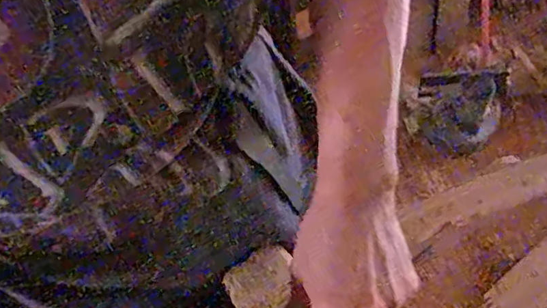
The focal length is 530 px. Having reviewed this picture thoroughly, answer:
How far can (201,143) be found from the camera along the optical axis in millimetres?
379

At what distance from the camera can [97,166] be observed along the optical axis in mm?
339

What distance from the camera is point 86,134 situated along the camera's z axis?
0.322 m

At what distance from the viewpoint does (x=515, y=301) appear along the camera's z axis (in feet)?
3.989
